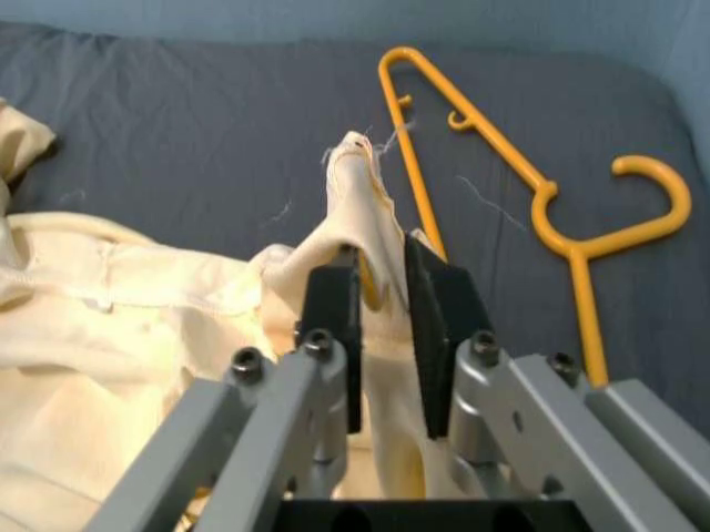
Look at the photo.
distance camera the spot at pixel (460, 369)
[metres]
I'd estimate 0.086 m.
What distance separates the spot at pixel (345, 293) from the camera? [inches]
4.2 in, roughly.
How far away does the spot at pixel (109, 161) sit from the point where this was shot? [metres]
Roughly 0.401 m from the viewpoint.
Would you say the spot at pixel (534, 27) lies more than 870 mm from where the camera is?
Nope
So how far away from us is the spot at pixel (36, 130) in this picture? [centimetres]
40.4 cm from the camera.
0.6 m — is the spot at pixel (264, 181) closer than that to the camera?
Yep
